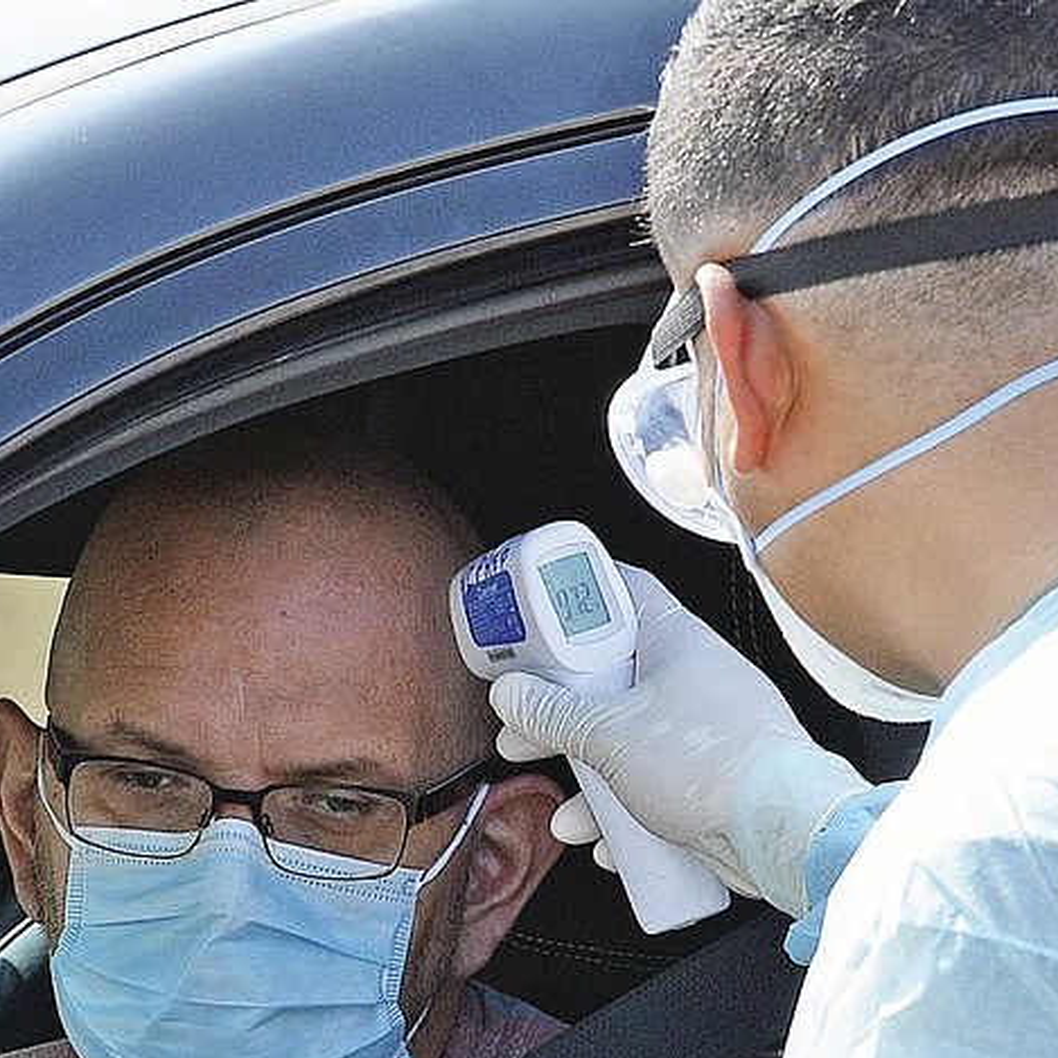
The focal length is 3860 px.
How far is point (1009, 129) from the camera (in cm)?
101.4
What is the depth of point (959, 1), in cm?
102.6
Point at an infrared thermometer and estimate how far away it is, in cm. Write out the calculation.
Pixel: (589, 657)
Edges: (513, 540), (684, 923)
Span in pixels = √((684 − 513)² + (923 − 540)²) = 419 px
Actual span ≈ 13.9 cm
Depth = focal length × actual span / span in pixels = 3860 × 13.9 / 419 = 128.1 cm
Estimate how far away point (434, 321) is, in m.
1.06
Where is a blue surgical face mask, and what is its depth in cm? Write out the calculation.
Pixel: (235, 982)
Edges: (55, 955), (416, 1027)
Span in pixels = √((416 − 55)² + (1027 − 955)²) = 368 px
Actual span ≈ 12.4 cm
Depth = focal length × actual span / span in pixels = 3860 × 12.4 / 368 = 130.1 cm
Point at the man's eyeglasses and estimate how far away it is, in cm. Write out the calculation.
Pixel: (278, 810)
Edges: (48, 797), (468, 797)
Span in pixels = 468 − 48 = 420 px
Actual span ≈ 14.6 cm
Depth = focal length × actual span / span in pixels = 3860 × 14.6 / 420 = 134.2 cm
